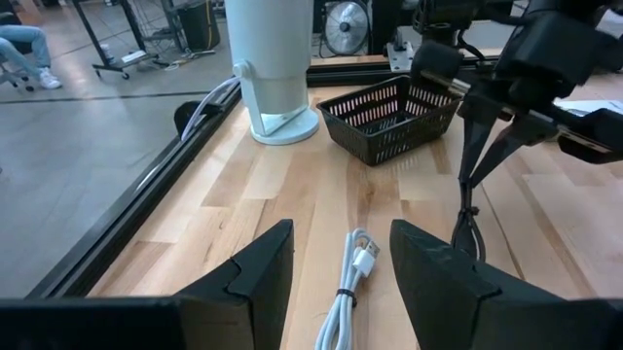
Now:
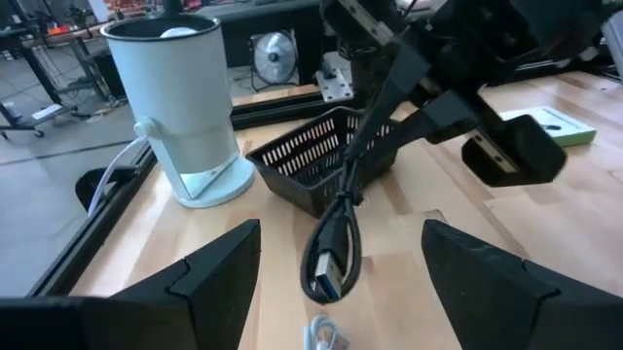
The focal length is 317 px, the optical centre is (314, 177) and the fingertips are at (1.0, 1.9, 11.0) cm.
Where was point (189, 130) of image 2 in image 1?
[274, 76]
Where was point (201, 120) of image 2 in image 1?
[284, 68]
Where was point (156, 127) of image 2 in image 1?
[249, 69]
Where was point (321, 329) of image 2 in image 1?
[359, 239]
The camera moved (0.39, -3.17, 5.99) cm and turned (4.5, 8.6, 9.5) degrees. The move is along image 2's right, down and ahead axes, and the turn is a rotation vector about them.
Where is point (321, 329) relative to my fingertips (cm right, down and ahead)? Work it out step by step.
Match in image 1: (359, 239)
Lens distortion: small
Without the rotation = (359, 239) rotated by (-4.5, -8.6, -9.5) degrees = (323, 260)
Shift in y = 260 - 329 = -69 px
Pixels from centre = 260 - 177 = 83 px
Depth = (focal length · move down - pixels from centre · move ahead) / shift = (317 · (-3.17) - 83 · 5.99) / (-69) = (-1004.89 - 497.17) / (-69) = -1502.06 / (-69) = 21.8 cm
Right of the camera = (x - centre x) · depth / focal length = (321 - 314) · 21.8 / 317 = 0.5 cm
Down from the camera = (y - centre y) · depth / focal length = (329 - 177) · 21.8 / 317 = 10.5 cm
Offset = (right, down, depth) - fingertips = (0.5, 10.5, 21.8) - (1.0, 1.9, 11.0) = (-0.5, 8.6, 10.8) cm
Between the fingers? no
